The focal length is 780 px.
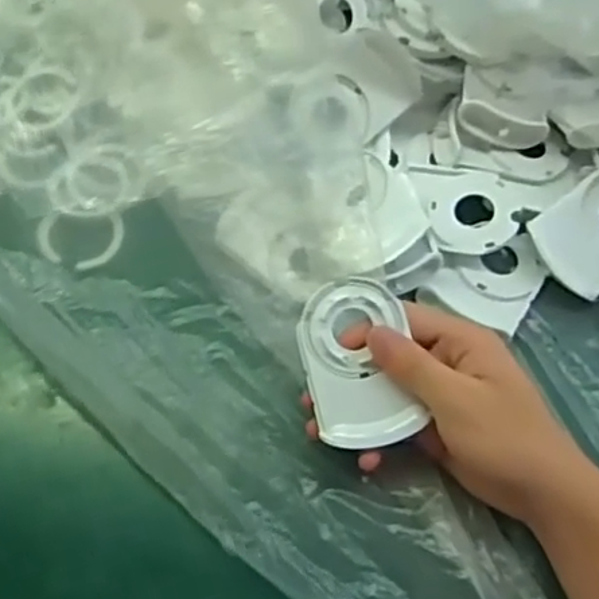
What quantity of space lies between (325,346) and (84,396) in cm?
13.2

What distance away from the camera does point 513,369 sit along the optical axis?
1.287 ft

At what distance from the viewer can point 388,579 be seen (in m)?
0.403

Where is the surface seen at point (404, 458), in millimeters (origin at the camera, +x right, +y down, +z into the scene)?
(57, 86, 430)

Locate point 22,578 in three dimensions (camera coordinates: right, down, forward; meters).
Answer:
(-0.142, 0.143, 0.391)

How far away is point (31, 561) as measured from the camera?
395 mm

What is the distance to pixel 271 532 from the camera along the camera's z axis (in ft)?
1.322

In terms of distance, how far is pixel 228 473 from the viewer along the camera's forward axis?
409 mm

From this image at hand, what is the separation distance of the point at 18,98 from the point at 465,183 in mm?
297

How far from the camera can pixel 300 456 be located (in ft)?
1.384

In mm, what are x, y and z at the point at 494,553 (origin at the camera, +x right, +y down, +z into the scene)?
(100, 130, 408)

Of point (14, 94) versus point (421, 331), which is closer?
point (421, 331)

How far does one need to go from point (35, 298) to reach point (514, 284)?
279mm

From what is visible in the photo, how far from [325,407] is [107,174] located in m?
0.218

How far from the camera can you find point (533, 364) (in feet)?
1.498

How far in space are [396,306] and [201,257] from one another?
0.124m

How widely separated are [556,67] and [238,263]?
0.800 feet

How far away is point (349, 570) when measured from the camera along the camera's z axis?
0.404 metres

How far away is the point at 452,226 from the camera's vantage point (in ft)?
1.564

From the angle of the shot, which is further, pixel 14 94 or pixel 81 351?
pixel 14 94

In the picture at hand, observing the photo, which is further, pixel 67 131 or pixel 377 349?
pixel 67 131
